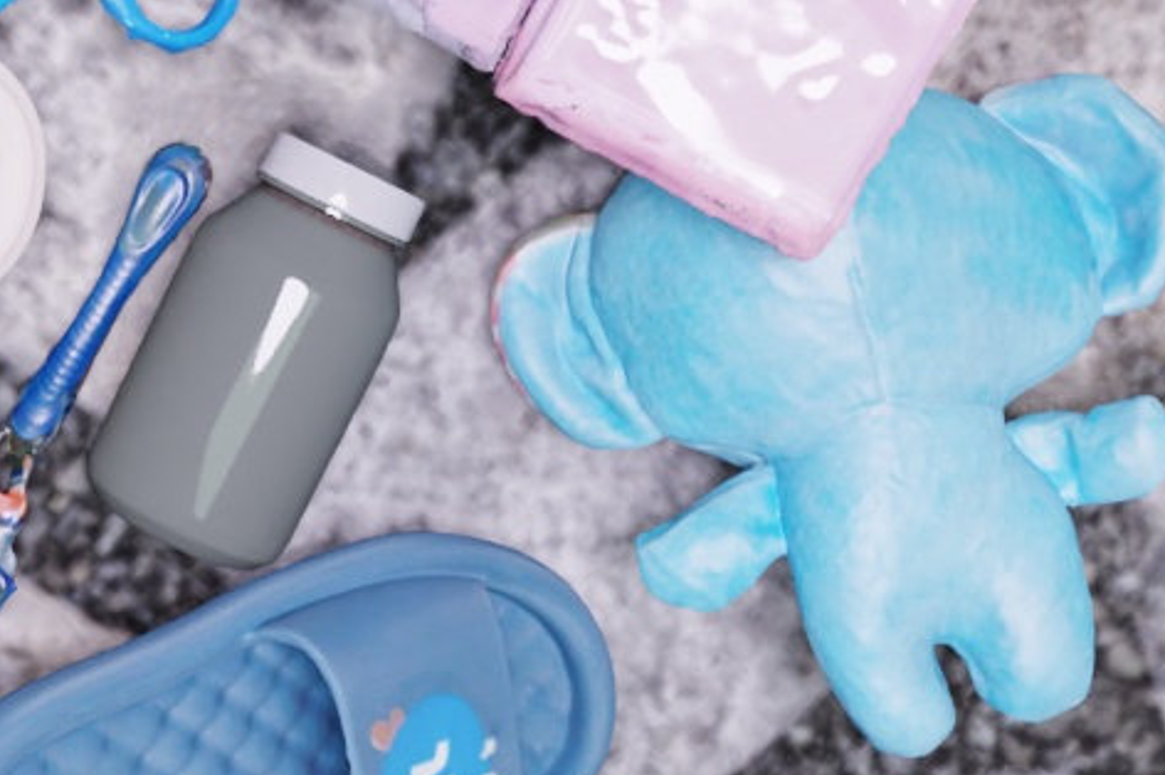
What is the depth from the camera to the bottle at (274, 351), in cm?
60.0
